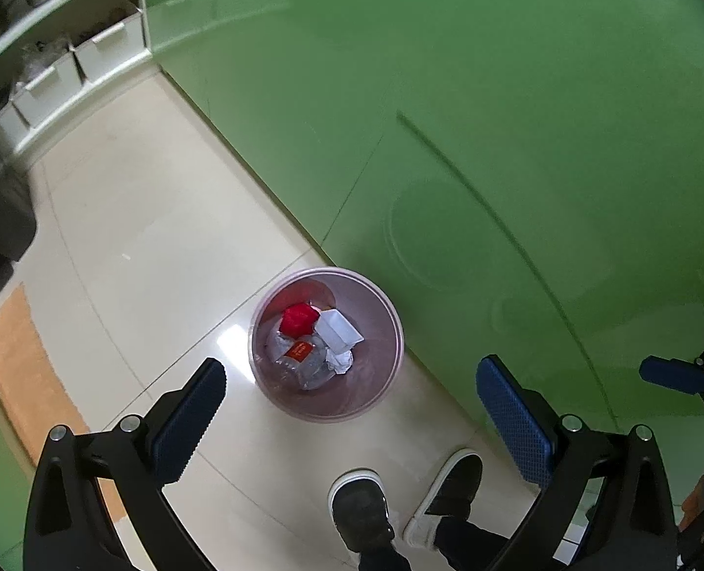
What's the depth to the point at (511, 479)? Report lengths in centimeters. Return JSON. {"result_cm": 61.7}
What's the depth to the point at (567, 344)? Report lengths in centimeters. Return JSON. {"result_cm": 24.4}
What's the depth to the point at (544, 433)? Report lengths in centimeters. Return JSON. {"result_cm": 6.3}
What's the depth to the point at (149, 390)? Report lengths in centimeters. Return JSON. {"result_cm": 46.8}
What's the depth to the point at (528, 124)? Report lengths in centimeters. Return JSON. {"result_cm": 15.0}
